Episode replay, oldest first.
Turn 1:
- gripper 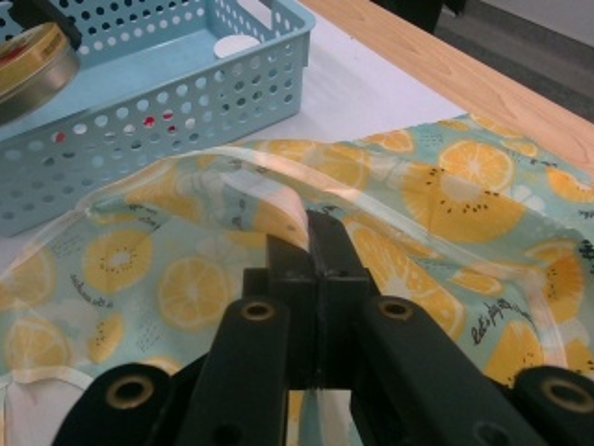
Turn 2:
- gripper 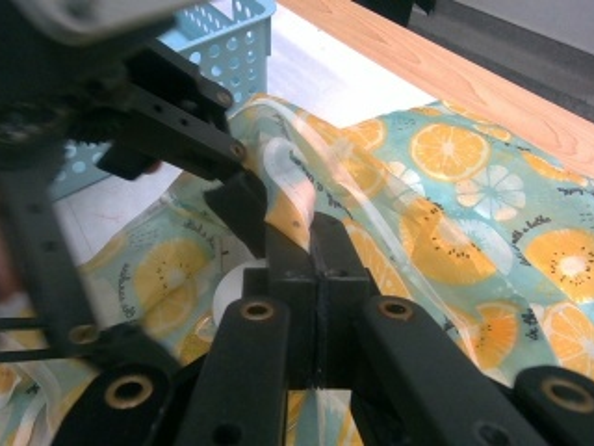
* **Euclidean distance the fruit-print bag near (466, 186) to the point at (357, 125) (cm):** 9.2
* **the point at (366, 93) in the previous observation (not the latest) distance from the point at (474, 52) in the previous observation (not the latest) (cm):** 140.8
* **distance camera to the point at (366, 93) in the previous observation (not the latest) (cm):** 38.7
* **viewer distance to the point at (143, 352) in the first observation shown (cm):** 22.4
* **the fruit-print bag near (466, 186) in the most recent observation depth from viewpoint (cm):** 28.5
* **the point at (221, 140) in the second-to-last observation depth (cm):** 33.9
